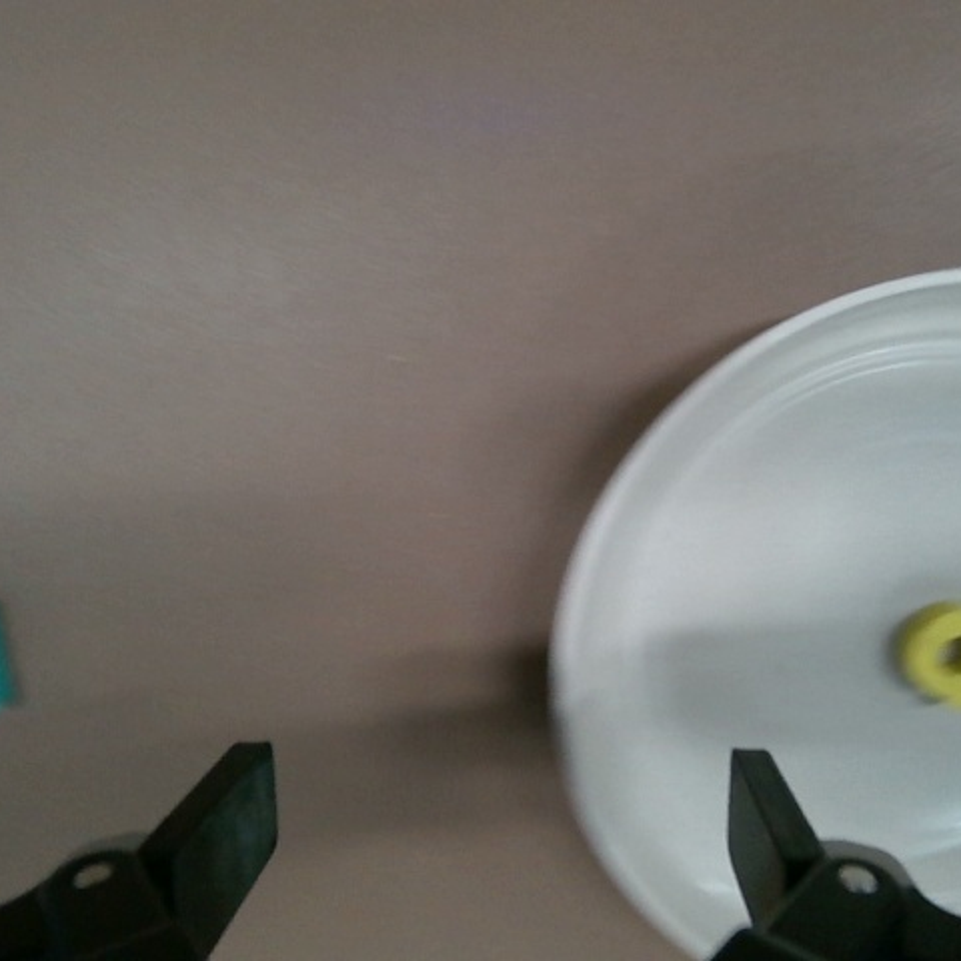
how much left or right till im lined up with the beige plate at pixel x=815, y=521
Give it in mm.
79 millimetres to the right
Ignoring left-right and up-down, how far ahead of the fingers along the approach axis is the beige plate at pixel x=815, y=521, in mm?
45 millimetres
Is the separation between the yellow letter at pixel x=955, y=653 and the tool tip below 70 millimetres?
Nope
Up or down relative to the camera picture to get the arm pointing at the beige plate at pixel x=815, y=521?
Up
